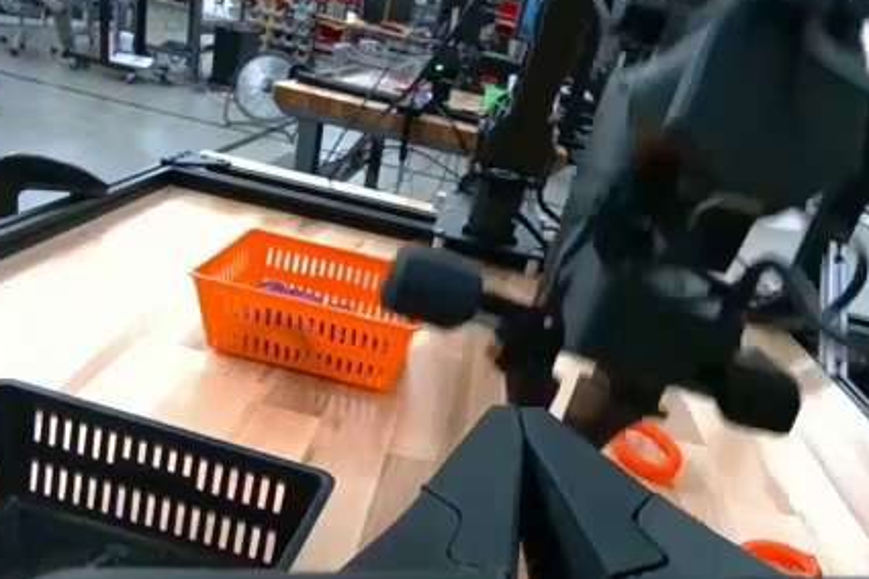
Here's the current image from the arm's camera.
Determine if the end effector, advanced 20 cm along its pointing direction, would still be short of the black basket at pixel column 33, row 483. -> No
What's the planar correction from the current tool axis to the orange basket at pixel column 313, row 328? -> Left by 11.0 cm, then down by 9.1 cm
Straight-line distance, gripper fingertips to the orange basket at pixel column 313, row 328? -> 33.6 cm
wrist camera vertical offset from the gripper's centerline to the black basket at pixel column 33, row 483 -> Down by 11.0 cm
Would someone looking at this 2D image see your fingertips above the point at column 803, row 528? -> Yes
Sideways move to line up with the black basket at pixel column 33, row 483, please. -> Left by 20.4 cm
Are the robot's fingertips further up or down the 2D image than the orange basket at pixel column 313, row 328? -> Down
